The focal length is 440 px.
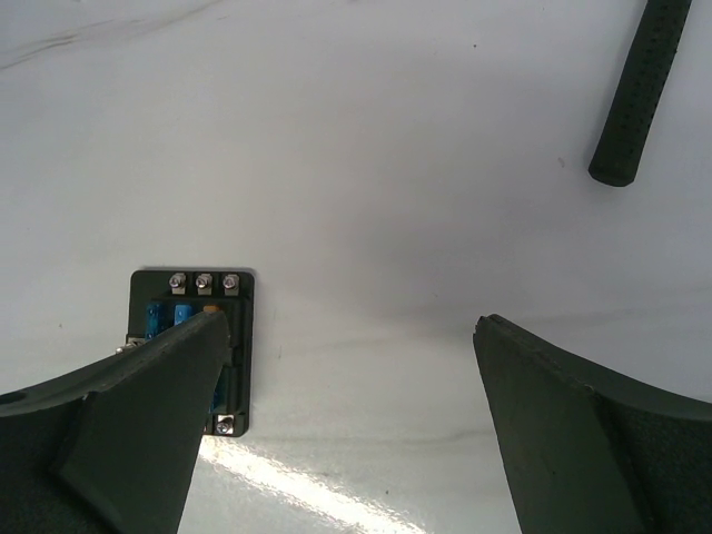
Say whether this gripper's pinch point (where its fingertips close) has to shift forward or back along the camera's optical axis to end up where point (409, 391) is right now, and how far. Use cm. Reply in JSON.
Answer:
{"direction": "forward", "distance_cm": 6.8}

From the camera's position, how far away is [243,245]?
0.775 feet

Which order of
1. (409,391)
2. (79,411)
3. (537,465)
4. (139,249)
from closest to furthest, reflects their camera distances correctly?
(79,411), (537,465), (409,391), (139,249)

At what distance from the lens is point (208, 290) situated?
9.06 inches

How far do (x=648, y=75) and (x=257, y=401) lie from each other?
0.804 ft

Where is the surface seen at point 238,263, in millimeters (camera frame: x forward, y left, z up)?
(236, 65, 4)

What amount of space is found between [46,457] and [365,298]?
16.8 cm

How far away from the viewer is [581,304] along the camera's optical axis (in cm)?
20.8

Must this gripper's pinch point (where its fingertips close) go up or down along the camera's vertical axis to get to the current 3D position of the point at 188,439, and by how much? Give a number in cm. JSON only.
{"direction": "down", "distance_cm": 2.8}

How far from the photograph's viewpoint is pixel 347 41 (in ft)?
0.769

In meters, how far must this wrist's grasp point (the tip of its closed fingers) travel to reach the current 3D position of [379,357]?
0.078

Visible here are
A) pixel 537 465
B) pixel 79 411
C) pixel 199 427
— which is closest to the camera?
pixel 79 411

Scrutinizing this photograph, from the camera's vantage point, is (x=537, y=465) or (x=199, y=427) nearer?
(x=537, y=465)

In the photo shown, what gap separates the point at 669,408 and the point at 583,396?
1.4 centimetres

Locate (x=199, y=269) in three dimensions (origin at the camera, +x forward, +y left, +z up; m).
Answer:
(0.239, 0.088, 0.000)

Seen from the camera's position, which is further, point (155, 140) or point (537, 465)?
point (155, 140)

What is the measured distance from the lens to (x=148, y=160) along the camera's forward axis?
0.816 feet

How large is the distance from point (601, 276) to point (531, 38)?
0.124 m

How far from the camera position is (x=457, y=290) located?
217mm

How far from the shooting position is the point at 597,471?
0.248 ft

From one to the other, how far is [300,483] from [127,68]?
25.4cm

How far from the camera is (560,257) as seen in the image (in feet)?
0.691

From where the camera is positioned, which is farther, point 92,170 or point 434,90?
point 92,170

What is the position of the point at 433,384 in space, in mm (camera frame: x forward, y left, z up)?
(216, -37, -57)

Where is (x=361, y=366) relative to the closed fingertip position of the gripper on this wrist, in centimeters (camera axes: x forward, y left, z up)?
(7.3, -0.7, -3.1)

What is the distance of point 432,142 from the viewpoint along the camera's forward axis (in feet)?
0.734

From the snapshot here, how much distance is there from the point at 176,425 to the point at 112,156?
8.03 inches
